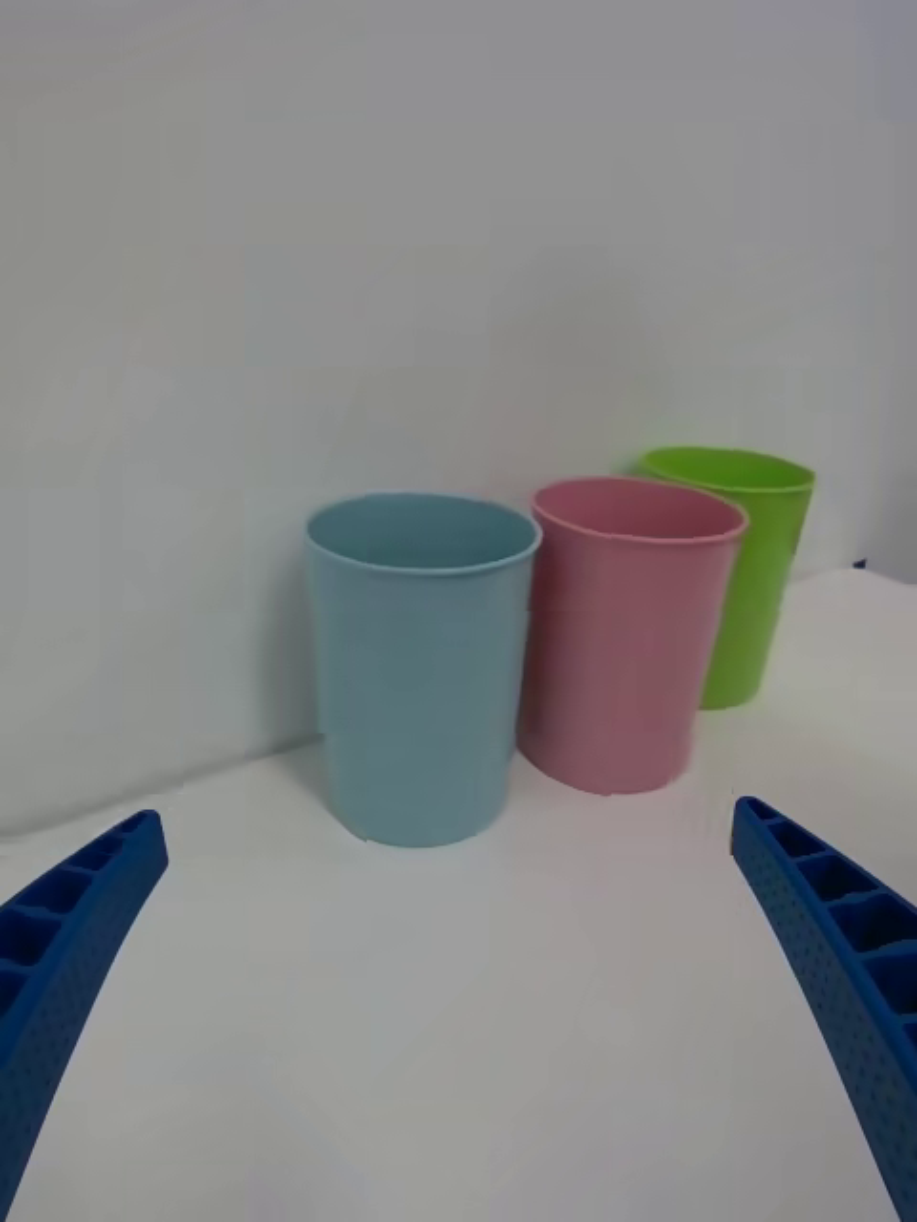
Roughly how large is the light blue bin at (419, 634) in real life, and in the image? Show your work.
True size ≈ 26.5 cm
Opposite edges: (392, 842), (427, 494)
Apparent size = √((427 − 392)² + (842 − 494)²) = 350 px
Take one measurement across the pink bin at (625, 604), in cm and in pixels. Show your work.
True size ≈ 26.6 cm
Opposite edges: (622, 791), (642, 480)
Apparent size = √((642 − 622)² + (791 − 480)²) = 312 px
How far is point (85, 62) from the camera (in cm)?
40.9
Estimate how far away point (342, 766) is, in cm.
53.8
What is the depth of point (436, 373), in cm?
59.6
